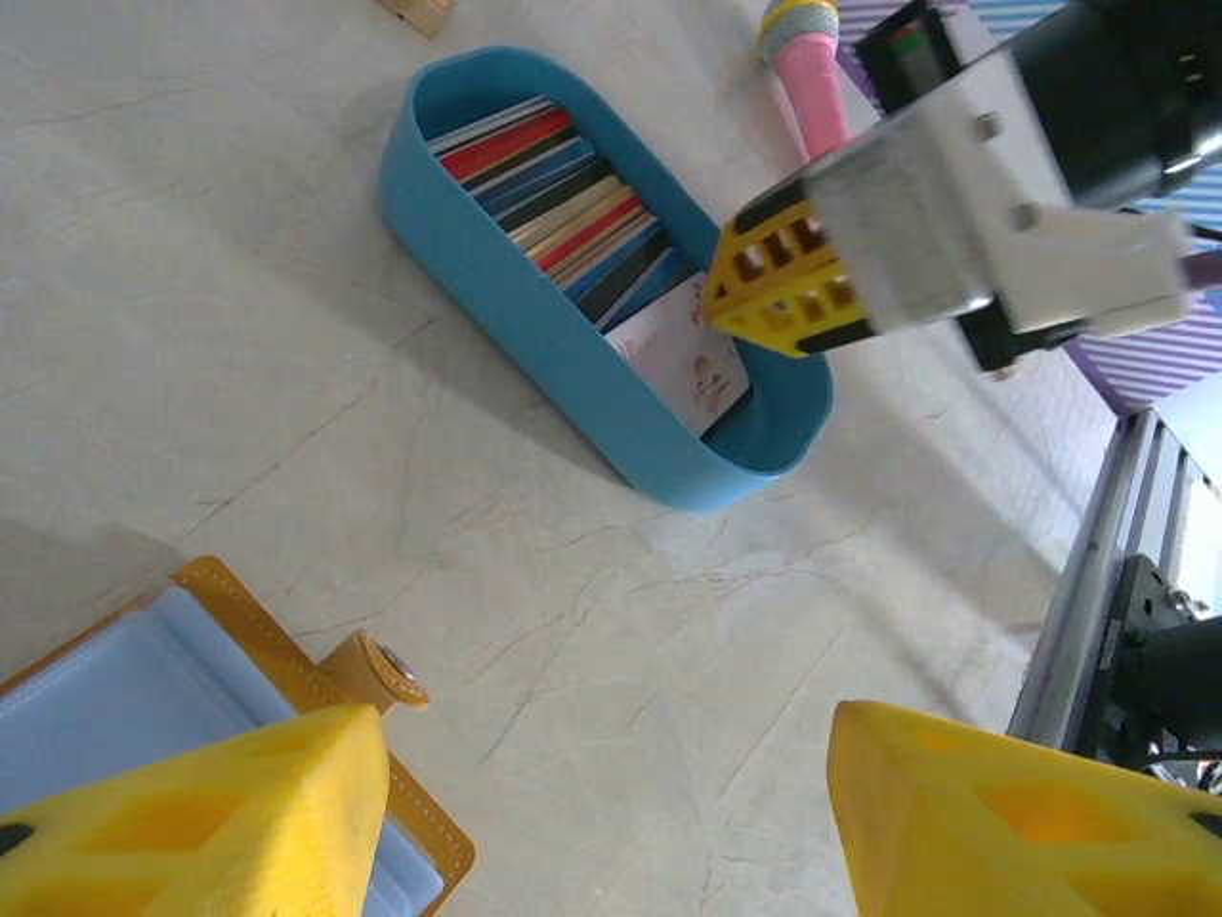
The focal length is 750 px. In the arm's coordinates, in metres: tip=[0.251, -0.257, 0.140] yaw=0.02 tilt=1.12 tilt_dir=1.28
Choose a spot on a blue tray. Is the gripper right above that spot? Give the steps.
Blue tray: pixel (760, 440)
Where the gripper would land: (341, 843)
Gap right in the picture ≈ 0.141 m
Gap up in the picture ≈ 0.156 m
Picture right, in the arm's axes = (cos(yaw), sin(yaw)) = (cos(0.02), sin(0.02)) = (1.000, 0.020)
Picture up, in the arm's axes = (-sin(yaw), cos(yaw)) = (-0.020, 1.000)
Move = gap right × picture right + gap up × picture up = 0.141 × (1.000, 0.020) + 0.156 × (-0.020, 1.000) = (0.138, 0.159) m
New position = tip + move = (0.251, -0.257) + (0.138, 0.159) = (0.389, -0.098) m
Length of the move = √(0.138² + 0.159²) = 0.211 m
Lined up (within 0.02 m)? 0.211 ≥ 0.02, so no
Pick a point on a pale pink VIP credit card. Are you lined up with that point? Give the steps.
Pale pink VIP credit card: pixel (684, 358)
Where the gripper would land: (341, 843)
Gap right in the picture ≈ 0.095 m
Gap up in the picture ≈ 0.173 m
Picture right, in the arm's axes = (cos(yaw), sin(yaw)) = (cos(0.02), sin(0.02)) = (1.000, 0.020)
Picture up, in the arm's axes = (-sin(yaw), cos(yaw)) = (-0.020, 1.000)
Move = gap right × picture right + gap up × picture up = 0.095 × (1.000, 0.020) + 0.173 × (-0.020, 1.000) = (0.092, 0.175) m
New position = tip + move = (0.251, -0.257) + (0.092, 0.175) = (0.343, -0.082) m
Length of the move = √(0.092² + 0.175²) = 0.198 m
Lined up (within 0.02 m)? 0.198 ≥ 0.02, so no
